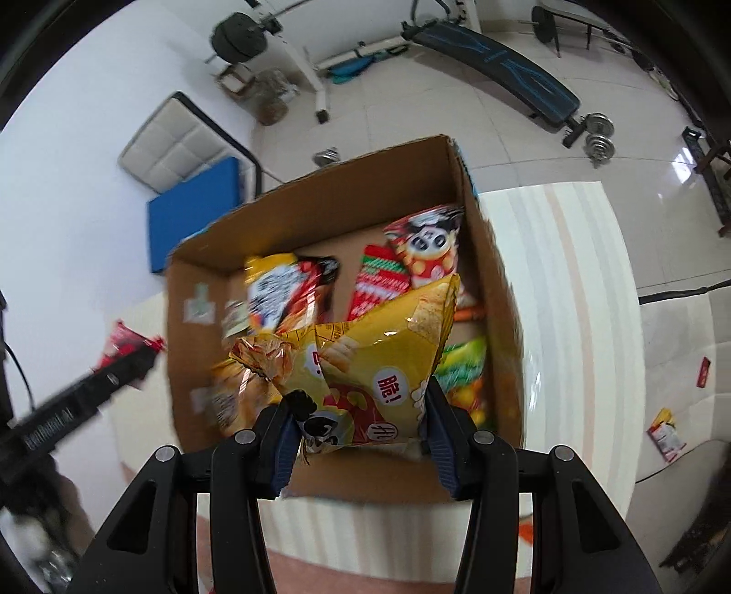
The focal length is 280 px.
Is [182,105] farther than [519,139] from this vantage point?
No

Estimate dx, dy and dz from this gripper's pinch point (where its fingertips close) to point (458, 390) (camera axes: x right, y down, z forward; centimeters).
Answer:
(8.1, 3.2, 9.4)

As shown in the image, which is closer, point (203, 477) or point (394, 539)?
point (203, 477)

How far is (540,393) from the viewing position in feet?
0.744

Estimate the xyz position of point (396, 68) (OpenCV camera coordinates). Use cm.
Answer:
(21.5, -147.9, 124.1)

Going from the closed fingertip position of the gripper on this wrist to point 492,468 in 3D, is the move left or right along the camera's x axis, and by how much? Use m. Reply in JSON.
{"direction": "right", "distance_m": 0.033}

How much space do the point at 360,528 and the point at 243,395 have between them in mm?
220

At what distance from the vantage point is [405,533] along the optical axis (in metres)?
0.253

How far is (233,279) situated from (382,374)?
0.345 metres

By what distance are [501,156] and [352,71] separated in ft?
3.667

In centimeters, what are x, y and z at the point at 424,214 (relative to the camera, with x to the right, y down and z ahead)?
(5.6, -8.5, 23.8)

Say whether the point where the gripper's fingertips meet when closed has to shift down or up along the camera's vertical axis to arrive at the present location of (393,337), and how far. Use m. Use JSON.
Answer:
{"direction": "up", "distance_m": 0.028}

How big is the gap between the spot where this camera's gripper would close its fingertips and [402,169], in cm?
17.4

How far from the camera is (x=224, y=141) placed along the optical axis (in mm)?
730

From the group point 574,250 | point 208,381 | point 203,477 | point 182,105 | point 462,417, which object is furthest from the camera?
point 182,105

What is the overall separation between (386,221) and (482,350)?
166mm

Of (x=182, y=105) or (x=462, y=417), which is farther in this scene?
(x=182, y=105)

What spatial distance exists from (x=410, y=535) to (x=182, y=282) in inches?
16.42

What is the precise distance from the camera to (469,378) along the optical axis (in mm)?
223

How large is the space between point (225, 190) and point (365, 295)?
723mm

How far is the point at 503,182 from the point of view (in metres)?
0.954

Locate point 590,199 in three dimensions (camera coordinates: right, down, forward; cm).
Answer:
(25.8, -12.4, 21.9)

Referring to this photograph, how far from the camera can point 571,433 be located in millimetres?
206

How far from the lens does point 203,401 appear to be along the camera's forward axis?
301mm

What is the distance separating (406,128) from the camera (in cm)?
114.7

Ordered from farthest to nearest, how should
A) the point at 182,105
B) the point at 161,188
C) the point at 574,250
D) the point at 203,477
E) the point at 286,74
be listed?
the point at 286,74, the point at 161,188, the point at 182,105, the point at 574,250, the point at 203,477

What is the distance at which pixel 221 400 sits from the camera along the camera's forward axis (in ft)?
0.942
